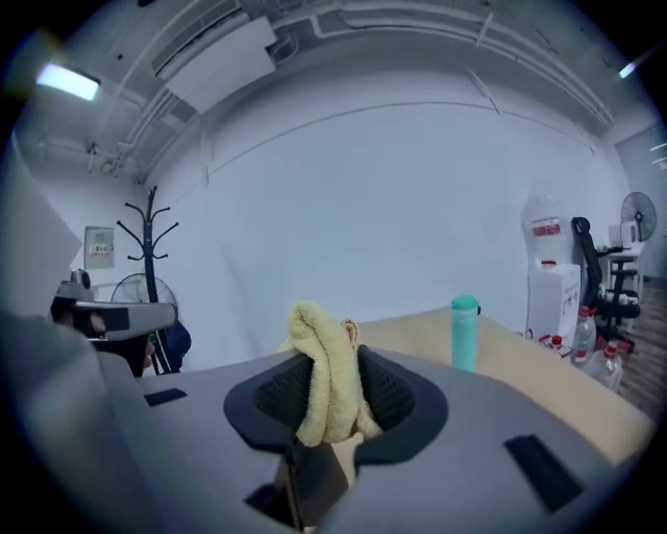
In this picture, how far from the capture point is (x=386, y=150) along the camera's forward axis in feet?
2.678

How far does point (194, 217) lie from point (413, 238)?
1.796 meters

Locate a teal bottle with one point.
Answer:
[463,332]

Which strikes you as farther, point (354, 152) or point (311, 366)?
point (354, 152)

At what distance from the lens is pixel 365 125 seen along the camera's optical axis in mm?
826

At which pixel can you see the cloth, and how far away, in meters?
(325, 374), 0.087 meters

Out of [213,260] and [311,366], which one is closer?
[311,366]

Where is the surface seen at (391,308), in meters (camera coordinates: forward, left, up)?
(0.867, -0.312, -0.228)

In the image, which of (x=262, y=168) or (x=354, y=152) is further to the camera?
(x=262, y=168)

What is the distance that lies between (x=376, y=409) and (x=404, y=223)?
2.946ft

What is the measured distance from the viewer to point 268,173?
0.968 m

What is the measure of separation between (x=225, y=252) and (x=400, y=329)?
1.287 m

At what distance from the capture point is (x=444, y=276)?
0.798 m

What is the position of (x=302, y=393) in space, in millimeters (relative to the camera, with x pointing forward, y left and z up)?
(82, 21, -78)

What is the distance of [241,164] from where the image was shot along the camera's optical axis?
3.305 feet

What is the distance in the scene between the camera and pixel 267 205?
0.981 m

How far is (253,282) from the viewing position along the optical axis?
1038 mm

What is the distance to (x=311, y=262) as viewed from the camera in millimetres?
947

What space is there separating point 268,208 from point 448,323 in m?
1.224
